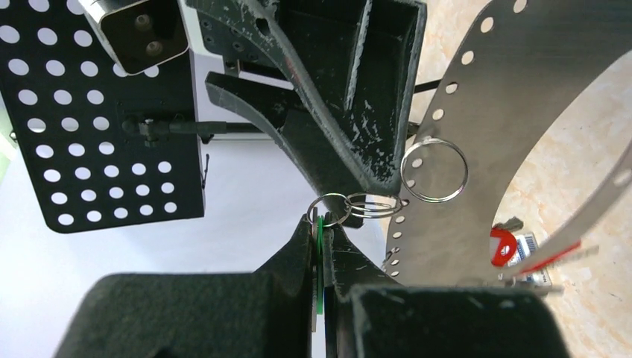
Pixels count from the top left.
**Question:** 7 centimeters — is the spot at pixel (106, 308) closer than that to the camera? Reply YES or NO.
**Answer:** YES

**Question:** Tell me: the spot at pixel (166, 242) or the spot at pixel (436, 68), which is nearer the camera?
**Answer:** the spot at pixel (436, 68)

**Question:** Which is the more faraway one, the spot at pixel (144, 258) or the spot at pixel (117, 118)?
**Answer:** the spot at pixel (144, 258)

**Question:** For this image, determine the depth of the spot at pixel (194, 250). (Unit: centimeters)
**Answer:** 77.6 centimeters

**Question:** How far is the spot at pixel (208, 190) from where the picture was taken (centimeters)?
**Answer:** 87.1 centimeters

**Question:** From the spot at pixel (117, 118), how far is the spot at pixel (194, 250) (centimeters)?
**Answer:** 37.0 centimeters

